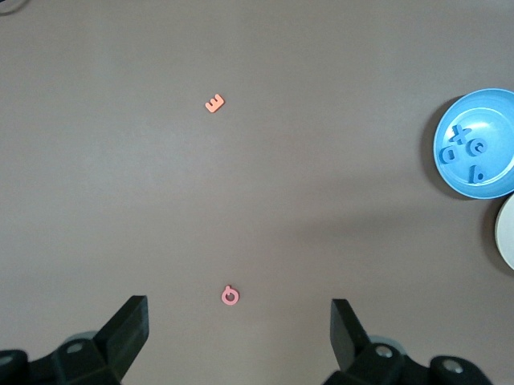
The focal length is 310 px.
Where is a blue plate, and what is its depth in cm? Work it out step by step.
Pixel: (499, 181)
Opposite edges: (473, 92), (473, 198)
Apparent size = 198 − 92 = 106 px
Actual size ≈ 19.1 cm
Distance = focal length × actual size / apparent size = 310 × 19.1 / 106 = 55.9 cm
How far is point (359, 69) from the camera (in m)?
0.57
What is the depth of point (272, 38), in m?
0.57
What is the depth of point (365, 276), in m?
0.61
